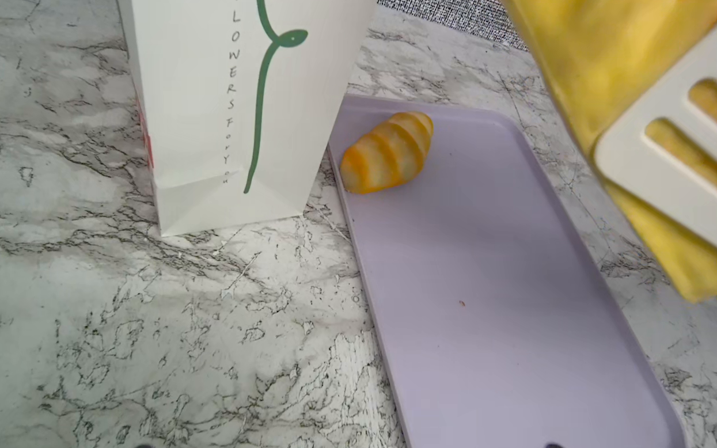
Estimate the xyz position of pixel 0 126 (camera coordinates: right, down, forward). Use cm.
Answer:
(-25.6, -6.4, 27.2)

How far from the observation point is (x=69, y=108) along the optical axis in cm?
29.8

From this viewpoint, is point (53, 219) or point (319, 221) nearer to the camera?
point (53, 219)

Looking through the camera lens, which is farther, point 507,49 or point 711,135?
point 507,49

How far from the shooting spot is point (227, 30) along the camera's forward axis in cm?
17.9

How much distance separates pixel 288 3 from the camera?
7.15 inches

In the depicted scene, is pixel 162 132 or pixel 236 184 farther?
pixel 236 184

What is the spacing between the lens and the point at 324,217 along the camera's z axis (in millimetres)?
334

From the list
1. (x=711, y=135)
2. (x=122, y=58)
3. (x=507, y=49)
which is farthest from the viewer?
(x=507, y=49)

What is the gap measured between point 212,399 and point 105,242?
0.408 feet

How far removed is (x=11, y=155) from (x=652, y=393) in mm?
556

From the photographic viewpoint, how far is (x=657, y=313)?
0.432 metres

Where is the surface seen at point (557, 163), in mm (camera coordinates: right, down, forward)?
(255, -71, 512)

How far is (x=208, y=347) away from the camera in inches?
9.68

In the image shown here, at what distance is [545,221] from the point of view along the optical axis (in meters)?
0.434

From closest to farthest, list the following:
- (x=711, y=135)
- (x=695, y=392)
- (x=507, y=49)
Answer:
(x=711, y=135)
(x=695, y=392)
(x=507, y=49)

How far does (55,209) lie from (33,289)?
0.182ft

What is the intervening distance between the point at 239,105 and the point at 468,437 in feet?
0.852

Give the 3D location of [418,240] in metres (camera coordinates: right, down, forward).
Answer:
(0.055, 0.016, 0.355)

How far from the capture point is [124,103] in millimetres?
320

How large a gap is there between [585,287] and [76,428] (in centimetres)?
43.9

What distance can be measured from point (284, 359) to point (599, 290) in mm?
332

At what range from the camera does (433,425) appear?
10.72 inches
